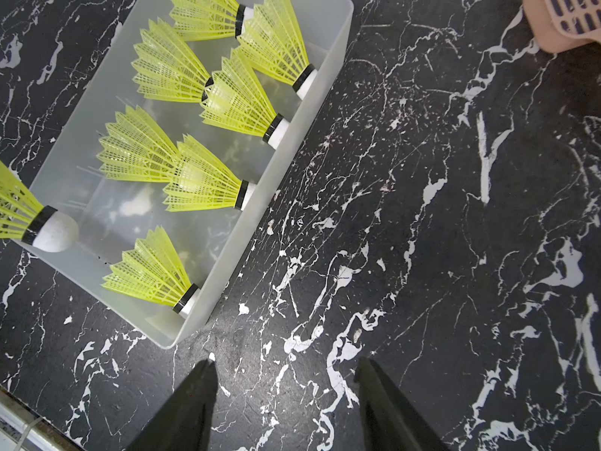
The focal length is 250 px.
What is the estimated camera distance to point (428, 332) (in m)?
0.228

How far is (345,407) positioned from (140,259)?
0.210 metres

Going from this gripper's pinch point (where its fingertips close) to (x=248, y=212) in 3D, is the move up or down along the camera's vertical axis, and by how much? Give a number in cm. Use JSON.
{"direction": "up", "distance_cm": 6.1}

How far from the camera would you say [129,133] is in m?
0.202

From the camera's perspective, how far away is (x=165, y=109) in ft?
0.851

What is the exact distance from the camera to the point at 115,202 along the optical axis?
0.251 m

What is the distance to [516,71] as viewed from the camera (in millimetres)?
249

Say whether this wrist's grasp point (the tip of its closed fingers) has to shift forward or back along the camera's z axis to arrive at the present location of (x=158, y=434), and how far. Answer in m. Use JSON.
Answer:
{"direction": "back", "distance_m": 0.035}

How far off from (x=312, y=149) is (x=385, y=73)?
10.0 cm

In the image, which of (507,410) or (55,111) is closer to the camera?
(507,410)

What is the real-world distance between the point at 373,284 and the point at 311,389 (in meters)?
0.105

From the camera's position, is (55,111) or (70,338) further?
(55,111)

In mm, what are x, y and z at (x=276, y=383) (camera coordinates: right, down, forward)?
(-22, 135, 229)

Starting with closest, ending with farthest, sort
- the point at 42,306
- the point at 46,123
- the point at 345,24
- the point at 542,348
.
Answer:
1. the point at 345,24
2. the point at 542,348
3. the point at 42,306
4. the point at 46,123

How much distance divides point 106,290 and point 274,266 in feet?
0.468

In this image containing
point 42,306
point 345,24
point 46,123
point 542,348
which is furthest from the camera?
point 46,123

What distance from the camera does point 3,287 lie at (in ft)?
0.818

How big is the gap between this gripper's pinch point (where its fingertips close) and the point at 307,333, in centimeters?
14.4

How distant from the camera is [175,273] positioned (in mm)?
207

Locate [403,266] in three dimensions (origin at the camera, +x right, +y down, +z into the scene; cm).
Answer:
(9.3, 3.5, 23.5)

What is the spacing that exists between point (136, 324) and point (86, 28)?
1.040ft

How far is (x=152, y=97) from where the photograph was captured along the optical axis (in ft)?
0.771

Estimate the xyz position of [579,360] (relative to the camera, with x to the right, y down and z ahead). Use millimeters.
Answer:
(232, 105, 222)

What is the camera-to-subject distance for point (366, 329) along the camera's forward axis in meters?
0.231

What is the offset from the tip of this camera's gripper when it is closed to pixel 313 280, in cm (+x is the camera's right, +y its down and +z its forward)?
(1.6, -0.3, 14.2)

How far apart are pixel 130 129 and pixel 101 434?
269 millimetres

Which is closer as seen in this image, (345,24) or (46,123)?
(345,24)
